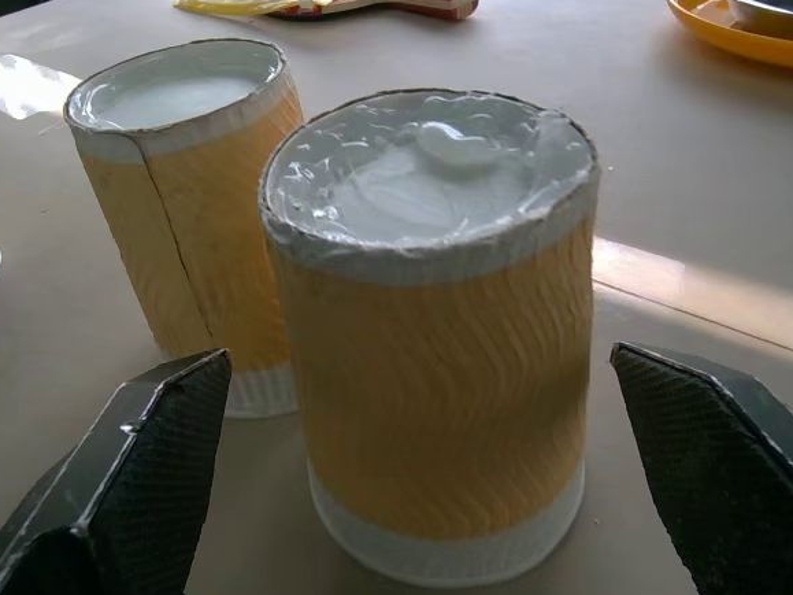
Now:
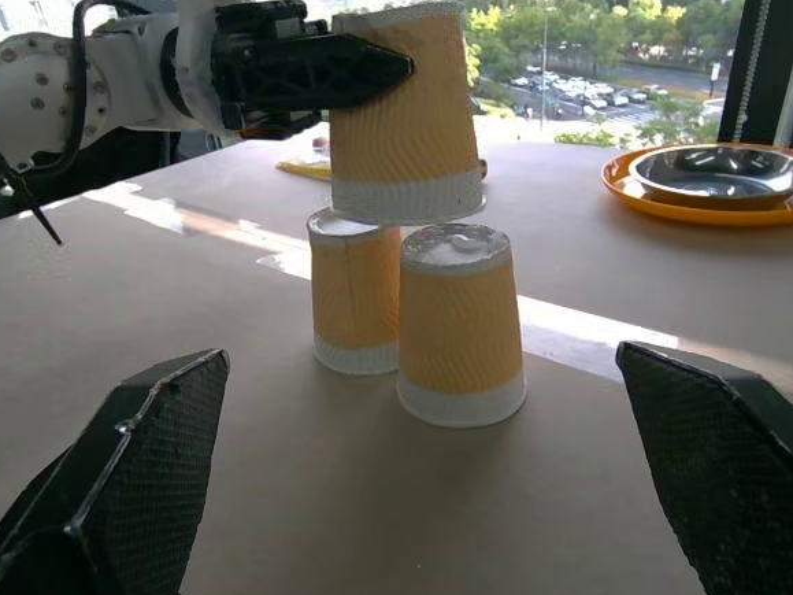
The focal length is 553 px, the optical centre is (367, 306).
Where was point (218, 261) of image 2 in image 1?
[47, 162]
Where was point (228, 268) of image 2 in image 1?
[59, 175]
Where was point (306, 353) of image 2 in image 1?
[144, 361]
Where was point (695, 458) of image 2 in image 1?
on the gripper
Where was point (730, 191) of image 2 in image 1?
out of view
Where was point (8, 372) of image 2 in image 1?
out of view
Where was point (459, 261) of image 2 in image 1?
[437, 225]
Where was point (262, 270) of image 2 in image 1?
hidden
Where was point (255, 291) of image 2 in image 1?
[90, 220]
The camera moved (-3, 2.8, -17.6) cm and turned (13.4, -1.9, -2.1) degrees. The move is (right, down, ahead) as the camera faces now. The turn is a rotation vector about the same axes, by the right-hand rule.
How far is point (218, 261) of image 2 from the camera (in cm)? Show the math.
Same point in image 1: (47, 162)
Lens distortion: small
Corrected for the turn = (47, 162) rotated by (-13.4, 1.9, 2.1) degrees = (84, 285)
Parallax in x = 84 - 218 = -134 px
Pixels from centre = 84 - 367 = -283 px
Depth = (focal length * move right - pixels from centre * move ahead) / parallax = (553 * (-3) - (-283) * (-17.6)) / (-134) = (-1659 - 4980.8) / (-134) = -6639.8 / (-134) = 49.6 cm
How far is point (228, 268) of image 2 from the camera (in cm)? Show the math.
Same point in image 1: (59, 175)
Lens distortion: small
Corrected for the turn = (59, 175) rotated by (-13.4, 1.9, 2.1) degrees = (93, 298)
Parallax in x = 93 - 228 = -135 px
Pixels from centre = 93 - 367 = -274 px
Depth = (focal length * move right - pixels from centre * move ahead) / parallax = (553 * (-3) - (-274) * (-17.6)) / (-135) = (-1659 - 4822.4) / (-135) = -6481.4 / (-135) = 48.0 cm
